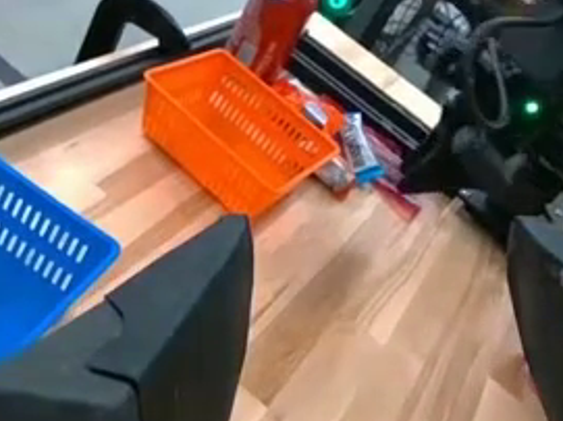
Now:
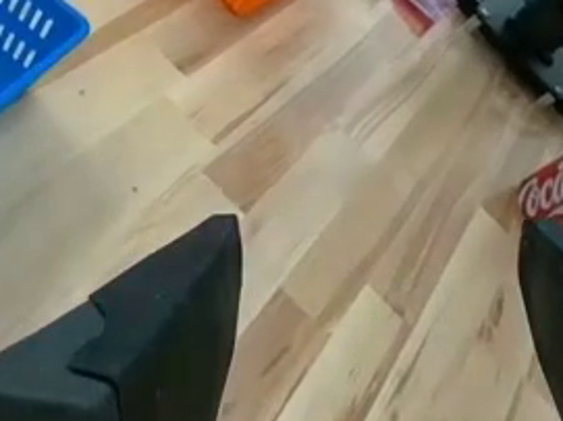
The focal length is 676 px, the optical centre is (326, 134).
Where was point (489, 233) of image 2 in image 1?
[503, 405]
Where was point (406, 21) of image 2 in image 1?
[394, 210]
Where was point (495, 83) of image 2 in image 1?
[486, 259]
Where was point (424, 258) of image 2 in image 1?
out of view
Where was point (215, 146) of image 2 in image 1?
hidden
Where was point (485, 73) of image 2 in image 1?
[475, 250]
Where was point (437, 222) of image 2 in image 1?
[450, 397]
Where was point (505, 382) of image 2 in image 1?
out of view
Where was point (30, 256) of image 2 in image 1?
out of view
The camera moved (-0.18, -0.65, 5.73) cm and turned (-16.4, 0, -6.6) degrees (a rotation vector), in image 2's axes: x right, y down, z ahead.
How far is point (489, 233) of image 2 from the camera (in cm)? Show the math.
In image 1: (503, 405)
Lens distortion: small
With the camera's turn undone = (503, 405) rotated by (16.4, 0, 6.6) degrees = (471, 216)
Shift in x = 471 - 489 = -18 px
Pixels from centre = 471 - 326 = 145 px
Depth = (focal length * move right - pixels from centre * move ahead) / shift = (676 * (-0.18) - 145 * 5.73) / (-18) = (-121.68 - 830.85) / (-18) = -952.53 / (-18) = 52.9 cm
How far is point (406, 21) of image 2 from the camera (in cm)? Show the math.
In image 1: (394, 210)
Lens distortion: small
With the camera's turn undone = (394, 210) rotated by (16.4, 0, 6.6) degrees = (397, 23)
Shift in x = 397 - 406 = -9 px, too small to triangulate
Depth by eye ≈ 62.5 cm
